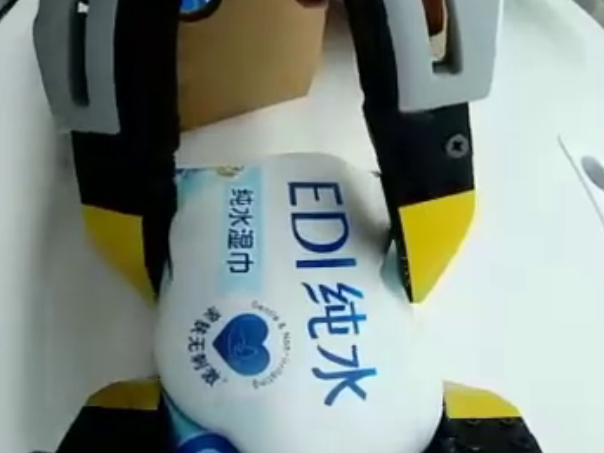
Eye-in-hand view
### Would you say the brown cardboard shoe box at pixel (250, 37) or the spot at (521, 148) is farther from the camera?
spot at (521, 148)

### Find the depth of the spot at (264, 202). Measure in inches.
4.3

### please estimate depth for the spot at (485, 368)
Measure in inches.
6.4

